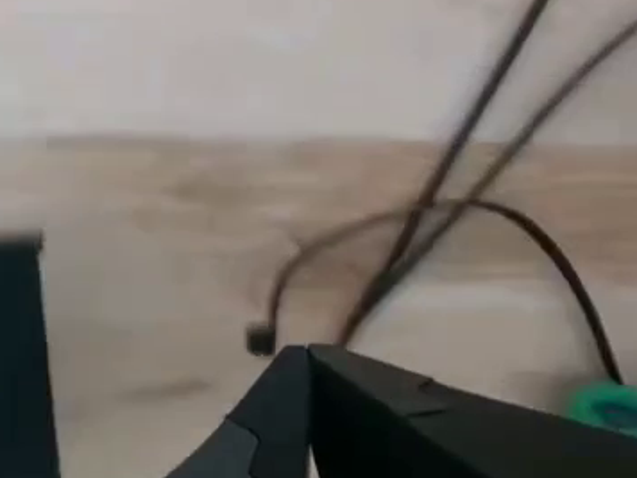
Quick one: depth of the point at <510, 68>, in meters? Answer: 0.169
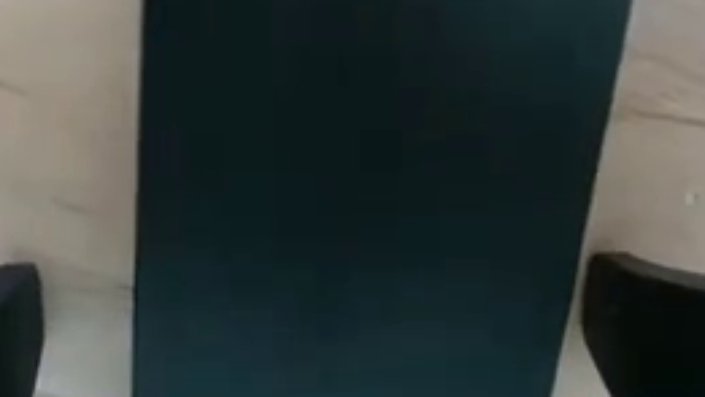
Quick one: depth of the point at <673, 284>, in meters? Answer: 0.093
